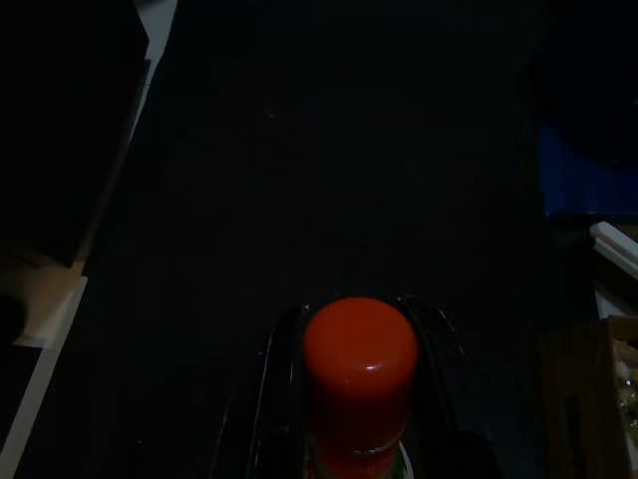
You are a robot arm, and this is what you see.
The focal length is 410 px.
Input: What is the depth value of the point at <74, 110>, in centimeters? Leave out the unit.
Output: 38
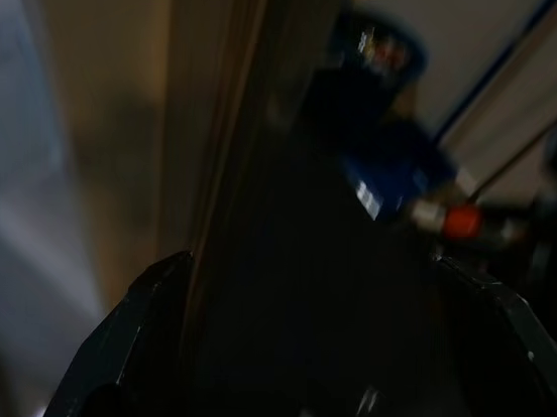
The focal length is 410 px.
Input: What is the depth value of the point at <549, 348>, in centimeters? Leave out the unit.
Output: 7
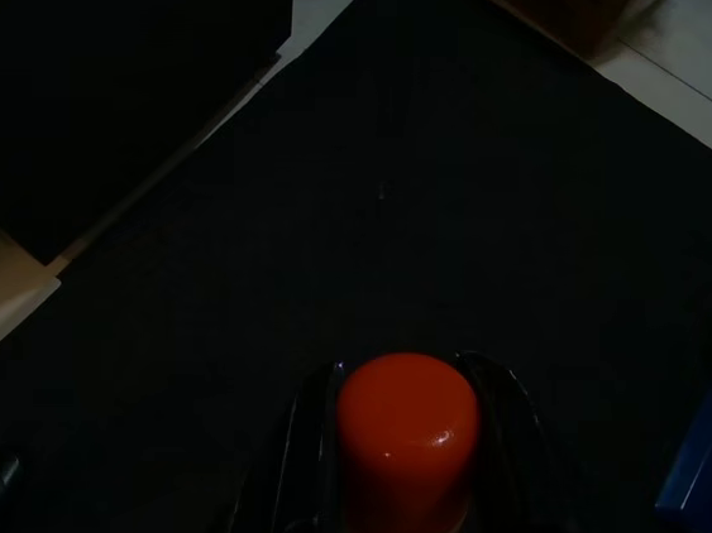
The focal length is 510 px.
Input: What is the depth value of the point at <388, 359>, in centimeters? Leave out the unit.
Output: 9
